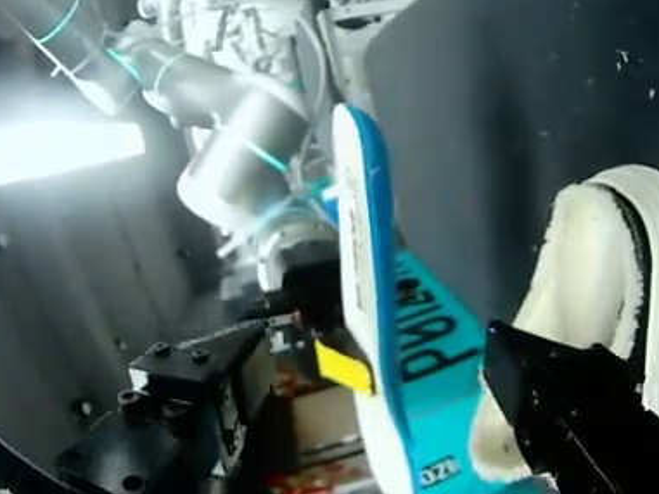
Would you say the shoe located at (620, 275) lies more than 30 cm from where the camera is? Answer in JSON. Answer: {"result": false}
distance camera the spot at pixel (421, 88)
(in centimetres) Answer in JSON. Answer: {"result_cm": 40.5}
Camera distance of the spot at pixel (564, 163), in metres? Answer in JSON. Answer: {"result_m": 0.203}
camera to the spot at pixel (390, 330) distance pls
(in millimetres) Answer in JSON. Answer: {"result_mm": 140}
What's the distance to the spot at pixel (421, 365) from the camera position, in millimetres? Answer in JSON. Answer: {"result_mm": 417}
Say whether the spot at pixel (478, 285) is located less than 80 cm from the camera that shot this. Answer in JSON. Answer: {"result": true}
